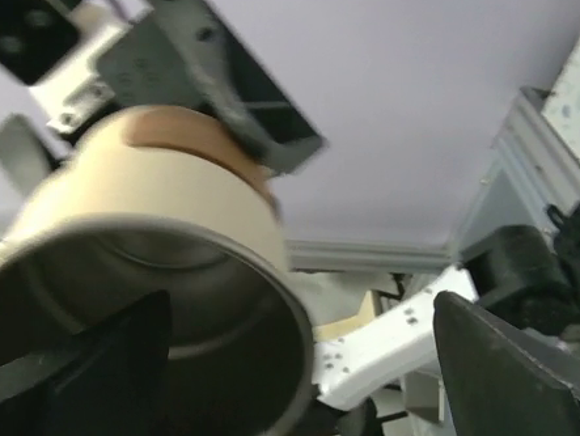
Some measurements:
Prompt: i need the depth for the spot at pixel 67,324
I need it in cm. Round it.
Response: Its depth is about 14 cm.

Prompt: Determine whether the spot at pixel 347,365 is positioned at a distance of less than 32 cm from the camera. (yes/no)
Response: no

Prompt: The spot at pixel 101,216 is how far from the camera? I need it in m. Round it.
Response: Estimated at 0.09 m.

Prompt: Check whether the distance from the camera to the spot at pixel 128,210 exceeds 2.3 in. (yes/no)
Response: yes

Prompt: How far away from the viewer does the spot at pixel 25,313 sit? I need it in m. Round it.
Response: Somewhere near 0.13 m.

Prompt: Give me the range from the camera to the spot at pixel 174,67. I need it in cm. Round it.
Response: Approximately 23 cm.

